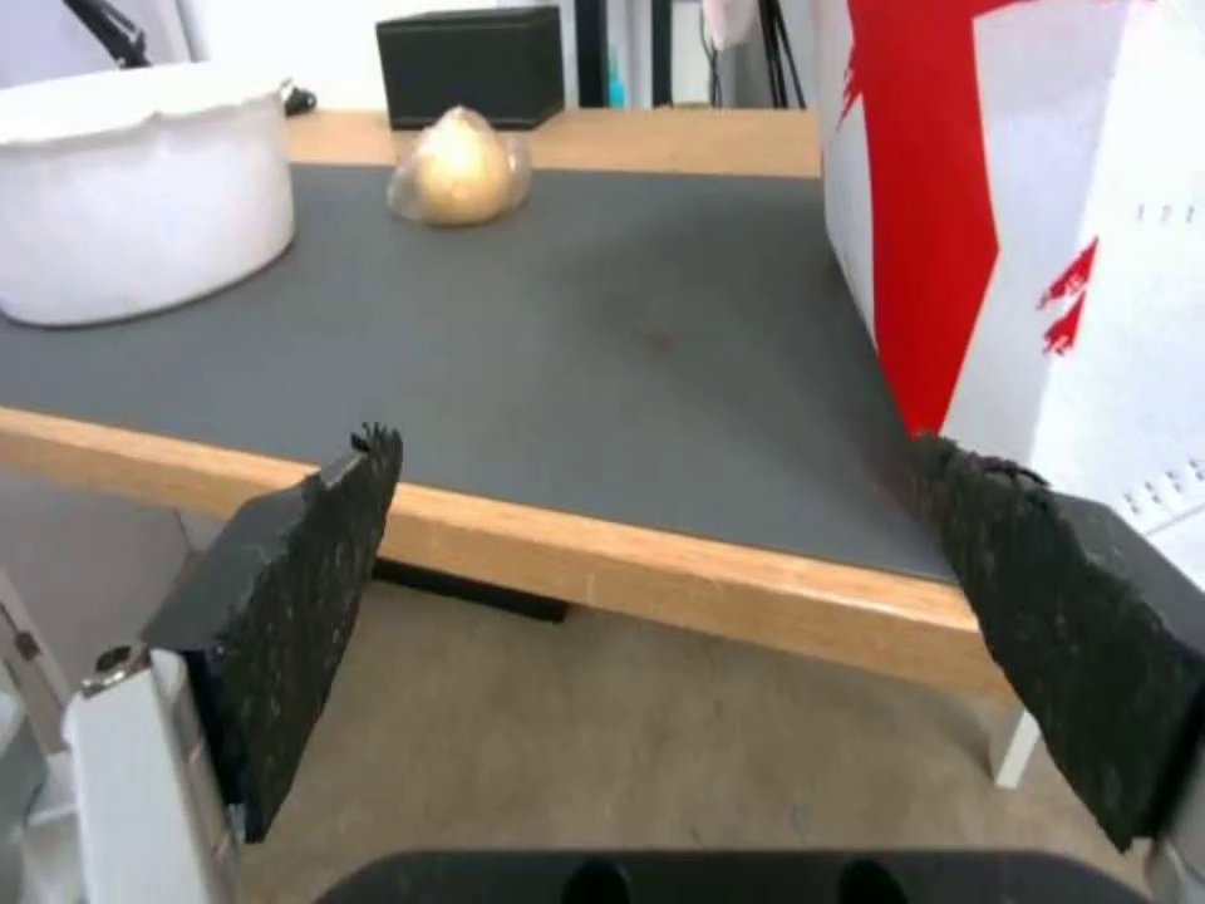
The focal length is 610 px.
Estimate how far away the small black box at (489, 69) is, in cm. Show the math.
Physical size ≈ 22.6 cm
Opposite edges: (382, 75), (562, 66)
Apparent size = sqrt((562 - 382)^2 + (75 - 66)^2) = 180 px
Depth = focal length * physical size / apparent size = 610 * 22.6 / 180 = 76.6 cm
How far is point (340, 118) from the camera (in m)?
0.860
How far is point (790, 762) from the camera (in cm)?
102.9
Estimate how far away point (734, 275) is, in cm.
41.7
